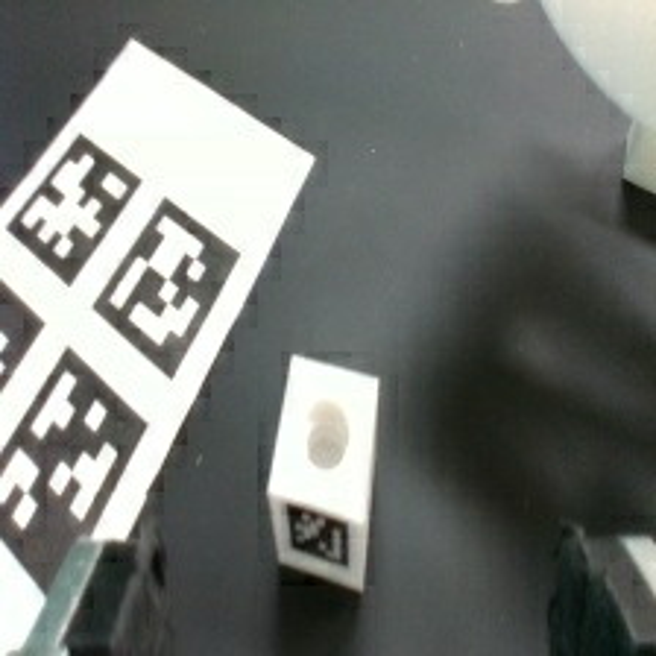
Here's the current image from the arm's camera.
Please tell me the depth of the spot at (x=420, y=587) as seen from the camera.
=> Maybe 15.9 centimetres.
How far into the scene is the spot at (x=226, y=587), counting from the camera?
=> Around 16.1 centimetres.
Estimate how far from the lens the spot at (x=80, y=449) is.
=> Looks like 18.4 centimetres.
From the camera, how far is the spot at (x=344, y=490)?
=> Estimated at 14.0 centimetres.
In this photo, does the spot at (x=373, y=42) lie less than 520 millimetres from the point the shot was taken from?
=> yes
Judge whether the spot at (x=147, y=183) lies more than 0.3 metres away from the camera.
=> no
